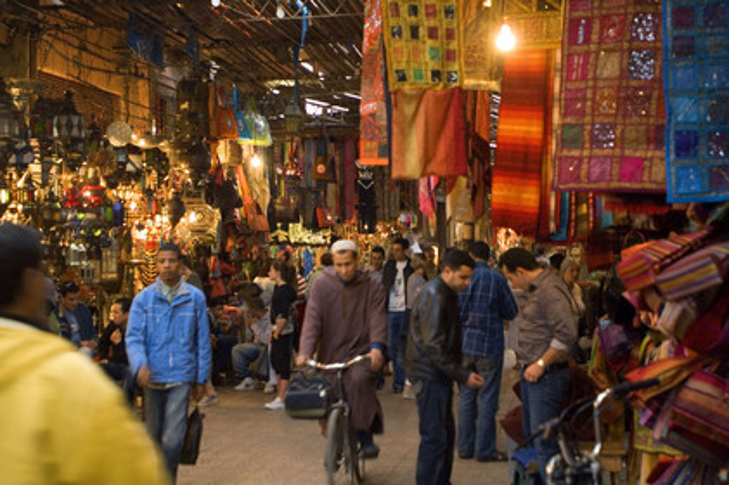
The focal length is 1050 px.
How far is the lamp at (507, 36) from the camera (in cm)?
500.0
